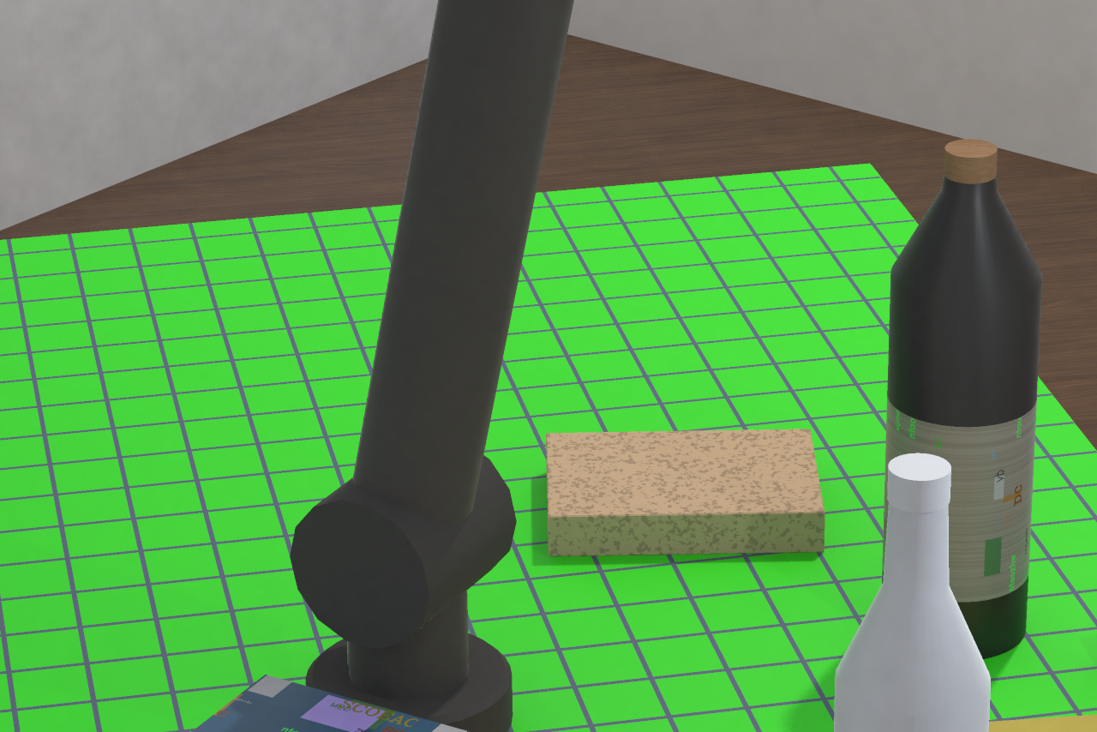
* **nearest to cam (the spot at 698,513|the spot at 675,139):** the spot at 698,513
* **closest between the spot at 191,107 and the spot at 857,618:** the spot at 857,618
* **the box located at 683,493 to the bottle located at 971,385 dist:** 0.28 m
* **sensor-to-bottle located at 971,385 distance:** 2.11 m
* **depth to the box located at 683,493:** 2.33 m
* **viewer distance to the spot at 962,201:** 2.09 m
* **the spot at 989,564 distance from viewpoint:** 2.16 m
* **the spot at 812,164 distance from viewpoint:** 5.14 m
